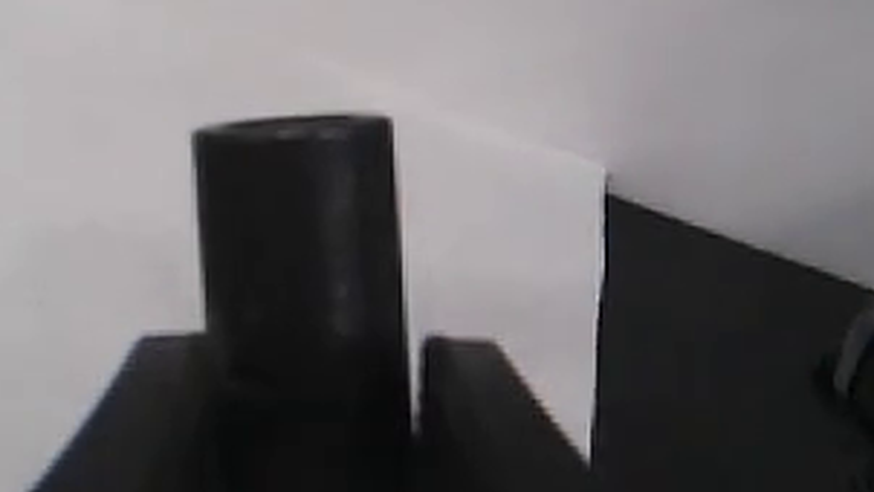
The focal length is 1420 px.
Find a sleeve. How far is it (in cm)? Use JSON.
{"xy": [296, 241], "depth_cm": 11.5}
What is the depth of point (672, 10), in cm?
63.2
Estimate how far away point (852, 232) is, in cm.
65.5
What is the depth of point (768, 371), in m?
0.616
